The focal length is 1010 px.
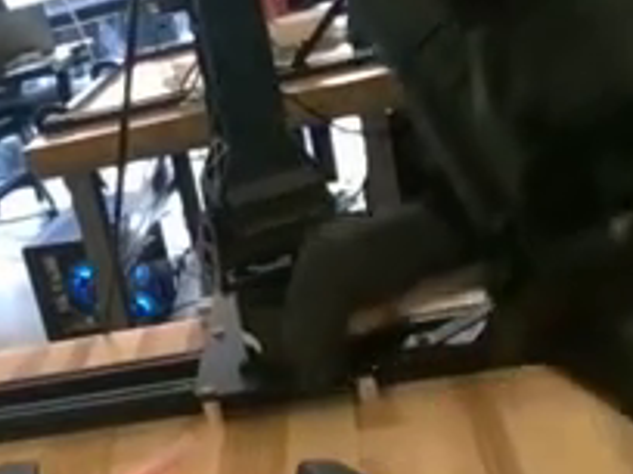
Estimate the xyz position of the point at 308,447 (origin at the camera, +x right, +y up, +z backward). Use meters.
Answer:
(-0.006, -0.134, -0.646)

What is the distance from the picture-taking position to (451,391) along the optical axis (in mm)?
688

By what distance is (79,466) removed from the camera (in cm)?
66.2

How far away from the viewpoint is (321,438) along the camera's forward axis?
2.143ft

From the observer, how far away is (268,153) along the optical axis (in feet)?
2.156

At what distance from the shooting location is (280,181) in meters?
0.659

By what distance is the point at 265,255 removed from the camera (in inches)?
26.47

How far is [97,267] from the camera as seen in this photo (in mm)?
2103

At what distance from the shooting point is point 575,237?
0.962ft

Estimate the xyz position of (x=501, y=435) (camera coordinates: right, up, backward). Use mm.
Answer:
(106, -119, -627)

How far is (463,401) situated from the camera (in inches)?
26.43
